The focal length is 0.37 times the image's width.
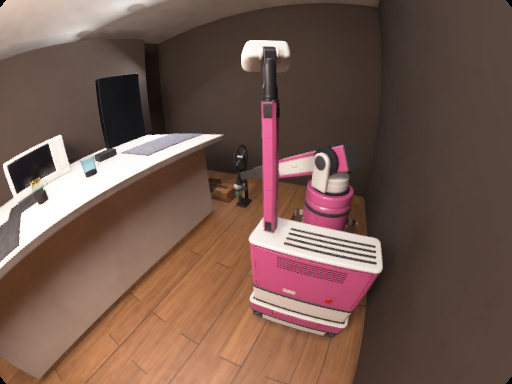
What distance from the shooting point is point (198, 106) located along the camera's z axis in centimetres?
264.9

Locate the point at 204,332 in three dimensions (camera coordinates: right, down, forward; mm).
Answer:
(-312, 851, 903)

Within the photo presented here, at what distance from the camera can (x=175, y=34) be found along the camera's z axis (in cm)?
211.8

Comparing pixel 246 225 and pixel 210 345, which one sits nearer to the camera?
pixel 210 345

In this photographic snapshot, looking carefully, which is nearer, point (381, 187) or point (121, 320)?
point (121, 320)

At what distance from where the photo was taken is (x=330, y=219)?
2.520ft

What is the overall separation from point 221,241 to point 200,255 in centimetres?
23.7

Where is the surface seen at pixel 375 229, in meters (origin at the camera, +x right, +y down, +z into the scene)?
(0.995, 0.312, 1.347)

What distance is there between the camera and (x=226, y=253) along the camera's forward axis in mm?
1513

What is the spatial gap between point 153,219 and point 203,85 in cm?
212.9

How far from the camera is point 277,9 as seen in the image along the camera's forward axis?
153.1 centimetres

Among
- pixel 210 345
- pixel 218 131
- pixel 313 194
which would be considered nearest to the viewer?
pixel 313 194

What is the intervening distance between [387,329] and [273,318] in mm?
613

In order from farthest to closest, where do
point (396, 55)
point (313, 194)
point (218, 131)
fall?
point (218, 131)
point (396, 55)
point (313, 194)

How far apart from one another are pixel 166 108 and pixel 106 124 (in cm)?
165.8

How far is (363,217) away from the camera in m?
1.843

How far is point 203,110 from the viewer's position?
8.684ft

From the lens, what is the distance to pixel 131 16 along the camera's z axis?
3.756ft

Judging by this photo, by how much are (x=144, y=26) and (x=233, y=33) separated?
1.240 metres

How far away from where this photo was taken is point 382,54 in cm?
130.7

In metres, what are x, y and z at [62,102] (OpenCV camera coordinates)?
(-2.061, -0.953, 1.096)

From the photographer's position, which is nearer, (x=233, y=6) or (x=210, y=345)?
(x=210, y=345)

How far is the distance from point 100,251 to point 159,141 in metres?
1.051
